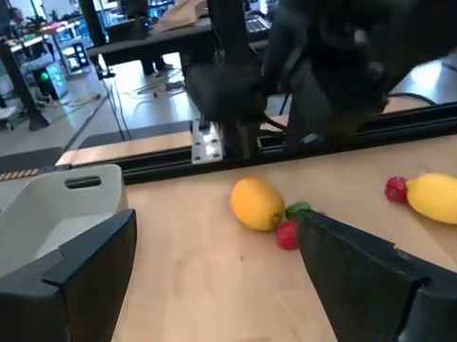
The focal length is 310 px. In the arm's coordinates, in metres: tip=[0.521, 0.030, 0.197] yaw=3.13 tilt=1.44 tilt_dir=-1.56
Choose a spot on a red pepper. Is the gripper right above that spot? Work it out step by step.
Red pepper: pixel (395, 191)
Going straight down, the gripper lands: below the image
Error right in the image ≈ 0.203 m
Error up in the image ≈ 0.226 m
Image right, in the arm's axes = (cos(yaw), sin(yaw)) = (cos(3.13), sin(3.13)) = (-1.000, 0.012)
Image up, in the arm's axes = (-sin(yaw), cos(yaw)) = (-0.012, -1.000)
Move = error right × image right + error up × image up = 0.203 × (-1.000, 0.012) + 0.226 × (-0.012, -1.000) = (-0.206, -0.224) m
Target = tip + move = (0.521, 0.030) + (-0.206, -0.224) = (0.315, -0.194) m
Length of the move = √((-0.206)² + (-0.224)²) = 0.304 m
Lined up (within 0.02 m)? 0.304 ≥ 0.02, so no
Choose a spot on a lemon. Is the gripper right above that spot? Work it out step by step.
Lemon: pixel (447, 199)
Going straight down, the gripper lands: below the image
Error right in the image ≈ 0.224 m
Error up in the image ≈ 0.177 m
Image right, in the arm's axes = (cos(yaw), sin(yaw)) = (cos(3.13), sin(3.13)) = (-1.000, 0.012)
Image up, in the arm's axes = (-sin(yaw), cos(yaw)) = (-0.012, -1.000)
Move = error right × image right + error up × image up = 0.224 × (-1.000, 0.012) + 0.177 × (-0.012, -1.000) = (-0.226, -0.174) m
Target = tip + move = (0.521, 0.030) + (-0.226, -0.174) = (0.295, -0.144) m
Length of the move = √((-0.226)² + (-0.174)²) = 0.285 m
Lined up (within 0.02 m)? 0.285 ≥ 0.02, so no
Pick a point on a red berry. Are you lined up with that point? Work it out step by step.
Red berry: pixel (288, 229)
Going straight down, the gripper lands: below the image
Error right in the image ≈ 0.064 m
Error up in the image ≈ 0.188 m
Image right, in the arm's axes = (cos(yaw), sin(yaw)) = (cos(3.13), sin(3.13)) = (-1.000, 0.012)
Image up, in the arm's axes = (-sin(yaw), cos(yaw)) = (-0.012, -1.000)
Move = error right × image right + error up × image up = 0.064 × (-1.000, 0.012) + 0.188 × (-0.012, -1.000) = (-0.066, -0.187) m
Target = tip + move = (0.521, 0.030) + (-0.066, -0.187) = (0.455, -0.157) m
Length of the move = √((-0.066)² + (-0.187)²) = 0.198 m
Lined up (within 0.02 m)? 0.198 ≥ 0.02, so no
